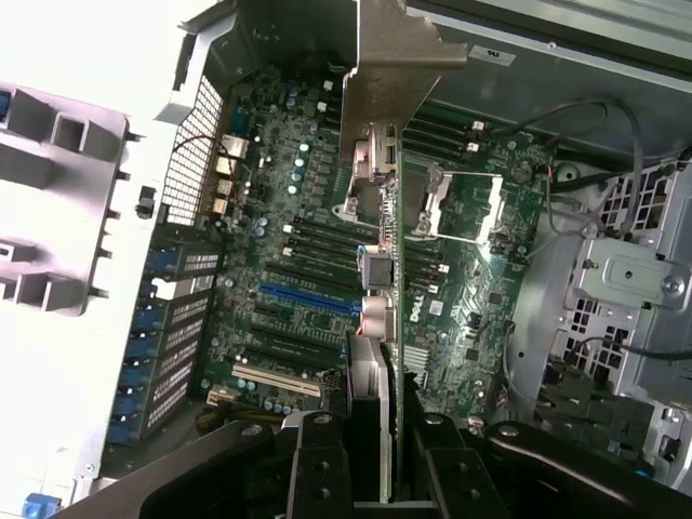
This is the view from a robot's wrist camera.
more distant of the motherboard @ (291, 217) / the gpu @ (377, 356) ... The motherboard
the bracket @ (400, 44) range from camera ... 10 centimeters
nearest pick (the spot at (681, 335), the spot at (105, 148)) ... The spot at (681, 335)
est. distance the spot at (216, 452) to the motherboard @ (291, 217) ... 33 centimeters
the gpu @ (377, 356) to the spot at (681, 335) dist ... 33 centimeters
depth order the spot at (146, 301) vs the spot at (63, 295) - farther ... The spot at (63, 295)
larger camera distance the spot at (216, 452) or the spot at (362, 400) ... The spot at (362, 400)
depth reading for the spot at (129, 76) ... 42 centimeters
